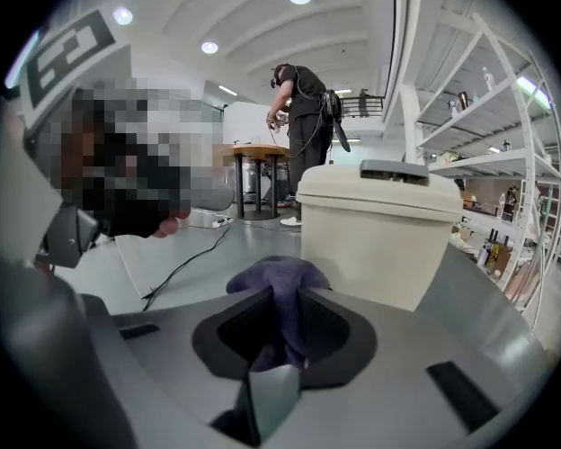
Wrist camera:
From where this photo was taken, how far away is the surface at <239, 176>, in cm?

146

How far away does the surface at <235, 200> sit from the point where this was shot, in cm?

277

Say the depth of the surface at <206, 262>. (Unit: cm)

66

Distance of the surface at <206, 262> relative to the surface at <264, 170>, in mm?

1875

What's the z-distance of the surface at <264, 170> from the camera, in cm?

217

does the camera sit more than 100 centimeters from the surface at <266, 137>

yep

